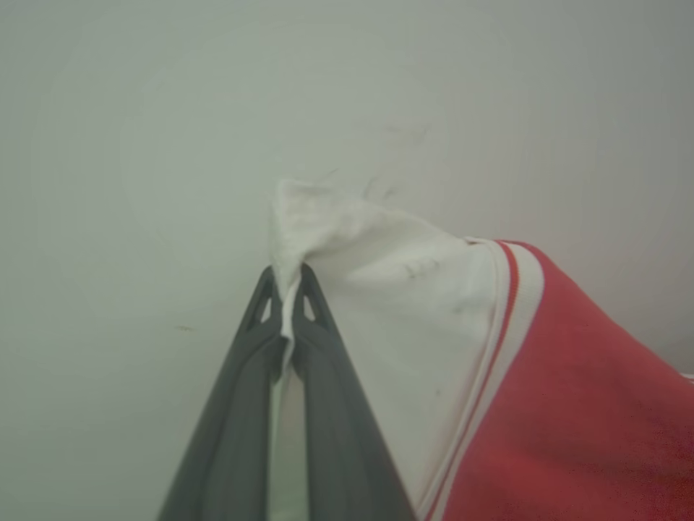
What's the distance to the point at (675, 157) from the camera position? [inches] ~9.1 inches.
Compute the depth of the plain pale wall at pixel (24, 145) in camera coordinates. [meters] ~0.177 meters.
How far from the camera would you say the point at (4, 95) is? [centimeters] ~16.6 centimeters.
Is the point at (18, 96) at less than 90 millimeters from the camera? No.
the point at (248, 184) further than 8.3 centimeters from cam Yes.
